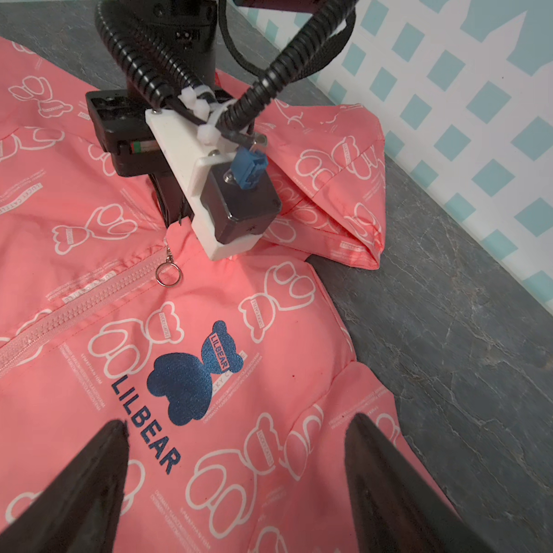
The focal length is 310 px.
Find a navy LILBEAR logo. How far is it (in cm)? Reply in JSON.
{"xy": [179, 379], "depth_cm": 21.7}
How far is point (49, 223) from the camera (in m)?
0.26
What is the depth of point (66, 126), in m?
0.31
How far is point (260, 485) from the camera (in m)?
0.19
